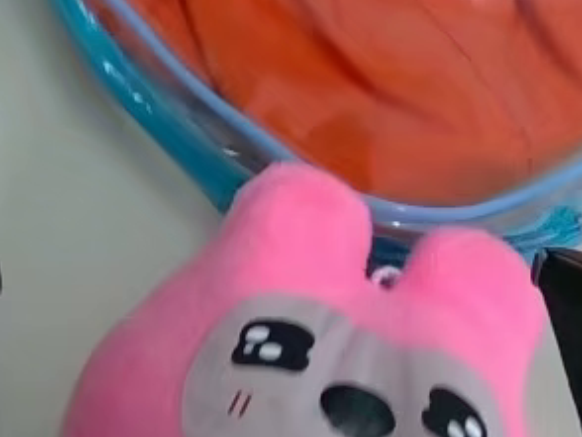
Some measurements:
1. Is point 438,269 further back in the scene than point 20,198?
no
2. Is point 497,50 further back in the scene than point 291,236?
yes
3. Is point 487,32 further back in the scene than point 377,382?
yes
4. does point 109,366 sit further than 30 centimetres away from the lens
no
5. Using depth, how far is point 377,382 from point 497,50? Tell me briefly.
The estimated distance from point 497,50 to point 377,382 is 14.0 centimetres.
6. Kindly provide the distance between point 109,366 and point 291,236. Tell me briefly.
The distance of point 109,366 from point 291,236 is about 4.7 centimetres.
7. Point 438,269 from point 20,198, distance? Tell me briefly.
Point 438,269 and point 20,198 are 13.0 centimetres apart.
